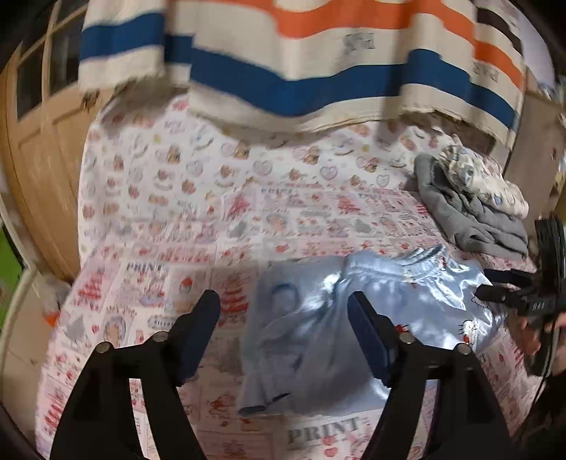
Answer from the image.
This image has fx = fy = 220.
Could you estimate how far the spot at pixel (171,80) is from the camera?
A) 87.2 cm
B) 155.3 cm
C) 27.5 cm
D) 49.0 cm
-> C
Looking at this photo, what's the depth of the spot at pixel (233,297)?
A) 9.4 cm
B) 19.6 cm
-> B
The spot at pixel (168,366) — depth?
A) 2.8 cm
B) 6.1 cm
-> B
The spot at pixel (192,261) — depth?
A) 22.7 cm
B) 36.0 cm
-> A
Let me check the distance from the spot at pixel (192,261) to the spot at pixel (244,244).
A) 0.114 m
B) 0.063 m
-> B
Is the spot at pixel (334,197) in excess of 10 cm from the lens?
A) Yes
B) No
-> A
